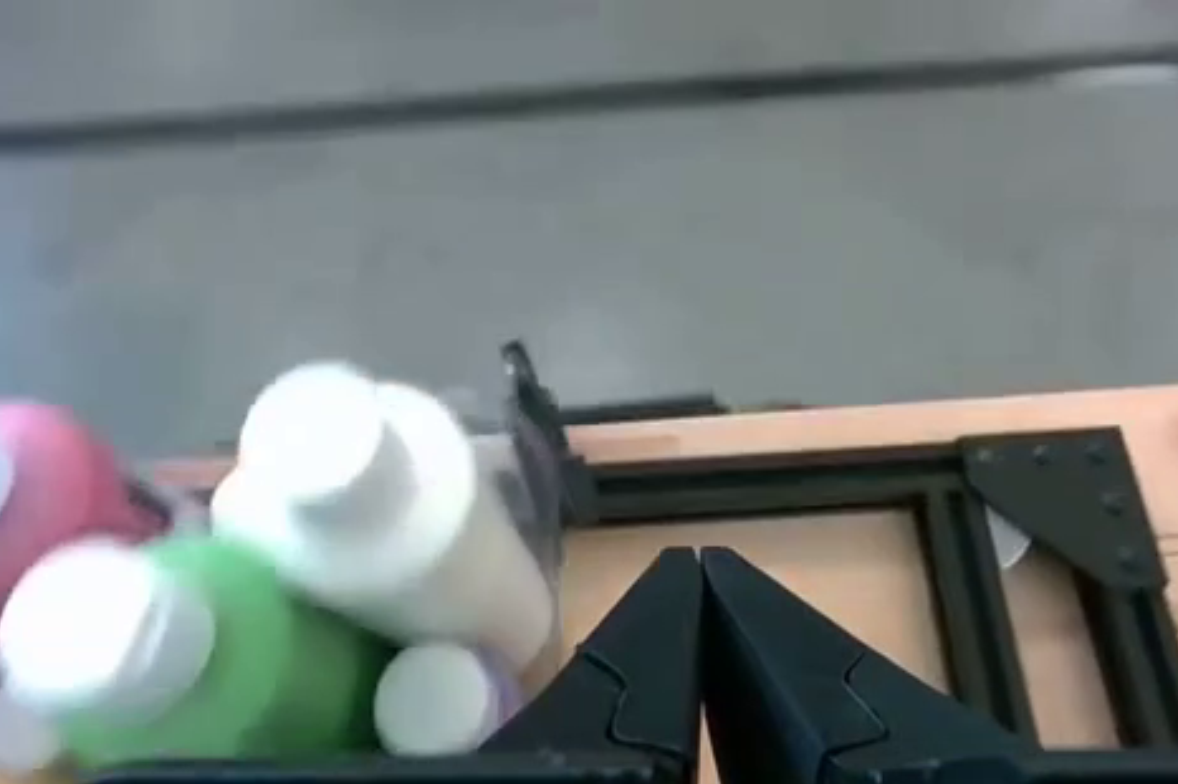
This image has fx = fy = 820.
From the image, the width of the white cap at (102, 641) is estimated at 34 millimetres.
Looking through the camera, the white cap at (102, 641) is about 138 millimetres away.
